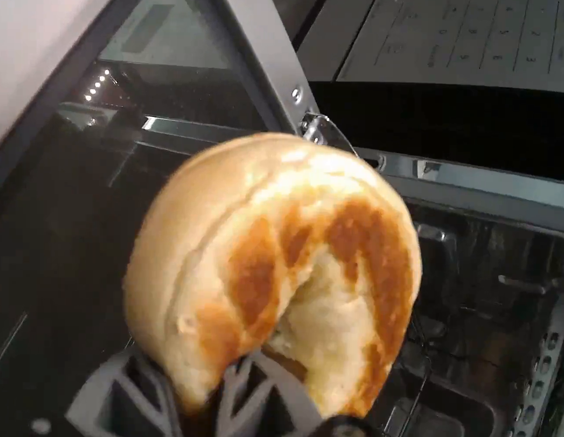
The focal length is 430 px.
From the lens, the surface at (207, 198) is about 80 mm away.
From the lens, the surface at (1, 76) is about 97 mm away.
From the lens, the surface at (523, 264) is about 219 mm away.
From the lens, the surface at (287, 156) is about 89 mm away.
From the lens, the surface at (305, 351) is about 114 mm away.
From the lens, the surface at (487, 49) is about 239 mm away.
